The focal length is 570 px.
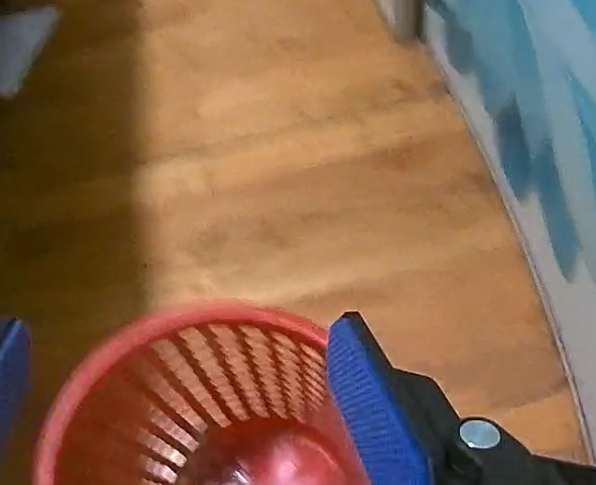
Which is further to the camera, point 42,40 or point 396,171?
point 42,40

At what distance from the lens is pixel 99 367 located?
1.391 feet

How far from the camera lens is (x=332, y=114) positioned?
34.74 inches

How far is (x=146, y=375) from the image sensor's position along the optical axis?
47.2 centimetres

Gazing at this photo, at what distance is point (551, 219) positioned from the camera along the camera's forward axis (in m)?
0.619

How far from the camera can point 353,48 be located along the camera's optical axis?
0.955 m

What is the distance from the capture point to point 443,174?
801 mm

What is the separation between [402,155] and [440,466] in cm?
77.3

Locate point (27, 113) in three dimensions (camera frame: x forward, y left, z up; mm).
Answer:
(979, 512, 243)

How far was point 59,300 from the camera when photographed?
76.1 centimetres

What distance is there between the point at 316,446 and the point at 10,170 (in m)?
0.701

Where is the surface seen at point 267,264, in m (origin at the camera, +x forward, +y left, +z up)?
(0.761, 0.040, -0.029)

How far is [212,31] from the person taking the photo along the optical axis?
102.9 cm

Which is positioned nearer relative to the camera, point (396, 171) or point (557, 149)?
point (557, 149)

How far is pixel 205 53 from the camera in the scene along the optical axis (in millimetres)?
996

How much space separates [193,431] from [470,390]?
32.1 cm

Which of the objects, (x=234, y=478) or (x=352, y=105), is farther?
(x=352, y=105)

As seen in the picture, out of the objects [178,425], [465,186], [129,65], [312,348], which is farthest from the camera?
[129,65]

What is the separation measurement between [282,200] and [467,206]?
0.262 m

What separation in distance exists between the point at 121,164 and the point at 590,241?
2.278 feet

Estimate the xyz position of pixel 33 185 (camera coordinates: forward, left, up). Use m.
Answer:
(0.879, 0.439, 0.091)

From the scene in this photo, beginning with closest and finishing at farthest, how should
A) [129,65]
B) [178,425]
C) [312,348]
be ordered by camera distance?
[312,348]
[178,425]
[129,65]

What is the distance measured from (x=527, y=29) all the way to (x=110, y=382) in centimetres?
53.0
